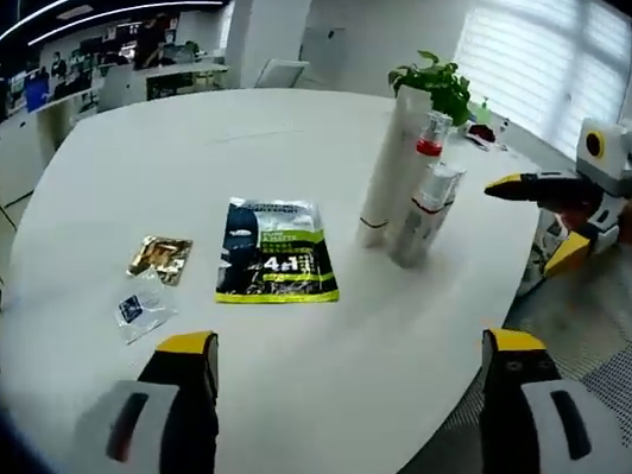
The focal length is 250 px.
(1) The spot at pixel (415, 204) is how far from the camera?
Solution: 239 millimeters
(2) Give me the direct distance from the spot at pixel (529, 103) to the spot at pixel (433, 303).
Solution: 2402 millimeters
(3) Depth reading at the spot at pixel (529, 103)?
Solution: 1369 millimeters
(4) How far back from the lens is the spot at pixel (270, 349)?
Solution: 192 millimeters
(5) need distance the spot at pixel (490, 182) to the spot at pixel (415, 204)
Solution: 538 millimeters
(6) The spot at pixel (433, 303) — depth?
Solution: 247 millimeters
